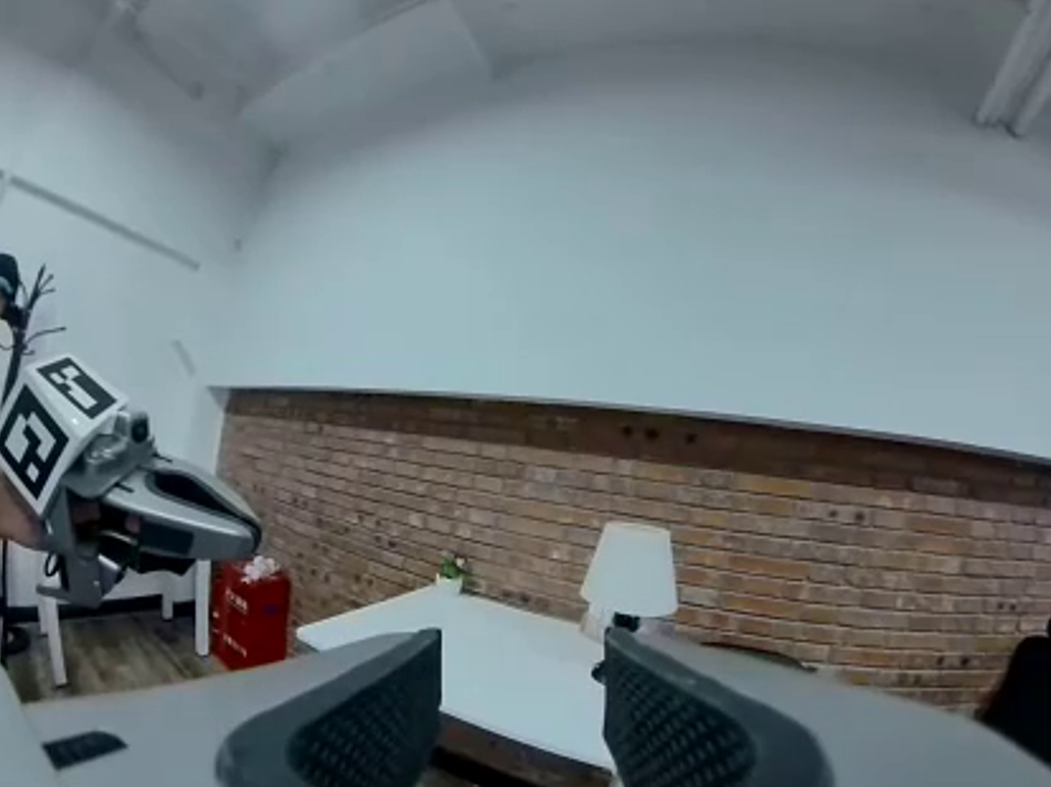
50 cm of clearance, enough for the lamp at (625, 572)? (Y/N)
Y
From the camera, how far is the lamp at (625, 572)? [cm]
Seen from the camera, the lamp at (625, 572) lies at a depth of 75.3 cm.
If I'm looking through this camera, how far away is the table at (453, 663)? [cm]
From the lens, the table at (453, 663) is about 79.0 cm away.
